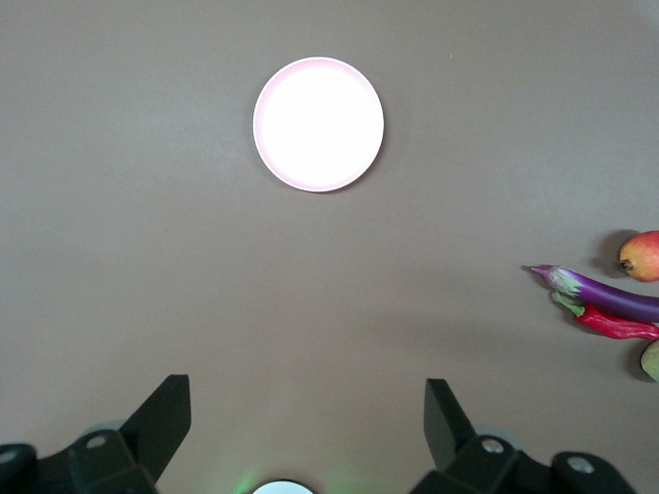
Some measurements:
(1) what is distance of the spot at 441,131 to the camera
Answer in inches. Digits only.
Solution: 24.4
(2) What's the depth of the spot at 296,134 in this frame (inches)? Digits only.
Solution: 24.5
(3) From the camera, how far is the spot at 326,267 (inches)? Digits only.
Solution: 25.8
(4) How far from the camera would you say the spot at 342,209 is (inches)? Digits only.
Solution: 25.3
